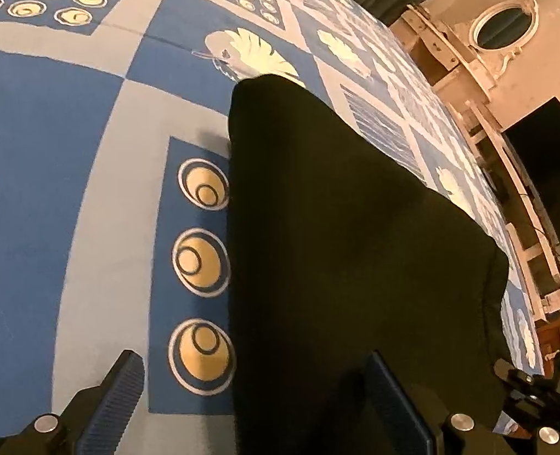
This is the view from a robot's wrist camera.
**Farther one, point (277, 325) or point (373, 180)?**
point (373, 180)

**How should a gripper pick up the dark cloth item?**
Pinch a fold gently and lift slowly.

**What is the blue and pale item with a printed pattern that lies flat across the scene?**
It is a patterned fabric covering.

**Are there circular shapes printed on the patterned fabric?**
Yes, there are circular shapes printed on it.

**what is distance of the spot at (43, 161) to the camera
Report lengths in inches. Number only.**
5.4

